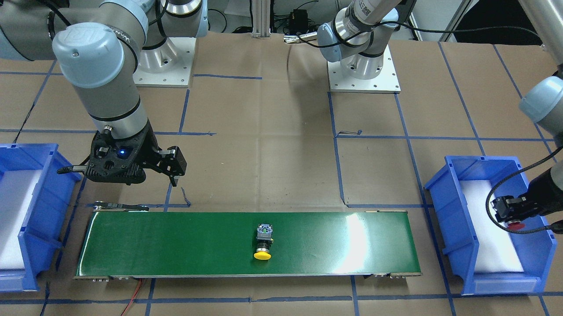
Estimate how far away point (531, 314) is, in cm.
74.8
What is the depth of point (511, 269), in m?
0.77
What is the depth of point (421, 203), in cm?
87.8
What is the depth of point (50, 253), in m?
0.75
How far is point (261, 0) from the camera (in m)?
1.06
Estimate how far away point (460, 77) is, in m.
1.15
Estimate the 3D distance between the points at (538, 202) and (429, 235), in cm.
28.6
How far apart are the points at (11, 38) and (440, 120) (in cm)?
110.0
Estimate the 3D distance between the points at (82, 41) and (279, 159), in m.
0.63
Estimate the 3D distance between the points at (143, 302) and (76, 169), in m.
0.41
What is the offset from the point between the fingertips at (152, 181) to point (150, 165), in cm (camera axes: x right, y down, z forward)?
2.7, -3.5, -7.5
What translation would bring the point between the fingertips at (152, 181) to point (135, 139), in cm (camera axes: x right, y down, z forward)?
3.2, -7.6, -14.1
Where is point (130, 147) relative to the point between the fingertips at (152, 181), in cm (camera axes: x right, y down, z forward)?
3.0, -6.3, -15.2
